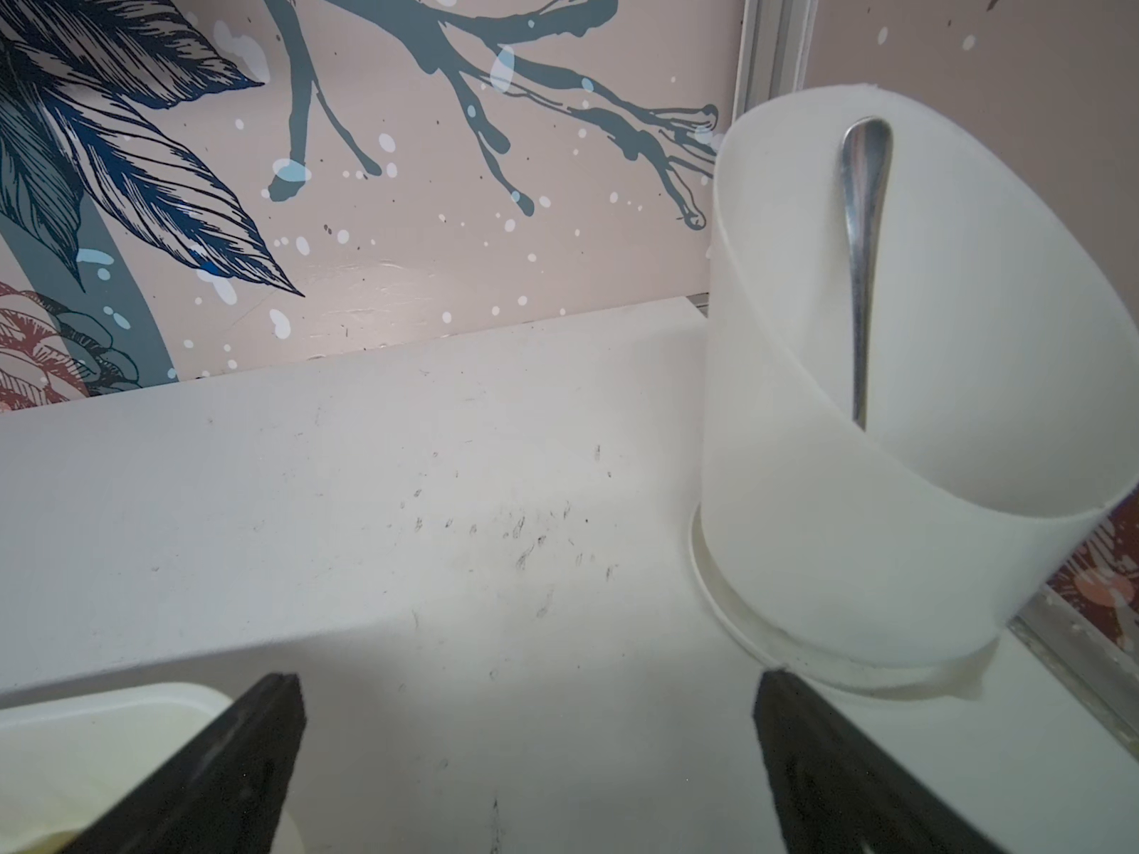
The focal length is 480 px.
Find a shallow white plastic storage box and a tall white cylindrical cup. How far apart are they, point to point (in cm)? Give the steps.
Shallow white plastic storage box: pixel (25, 722), depth ≈ 14.9 cm
Tall white cylindrical cup: pixel (875, 517), depth ≈ 13.4 cm
Difference in the image plane ≈ 26.1 cm
Depth difference = 14.9 - 13.4 = 1.5 cm
Distance = √(difference in the image plane² + depth difference²) = √(26.1² + 1.5²) = 26.1 cm
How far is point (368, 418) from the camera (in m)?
0.363
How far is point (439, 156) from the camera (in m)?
0.425
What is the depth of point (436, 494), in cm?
29.4
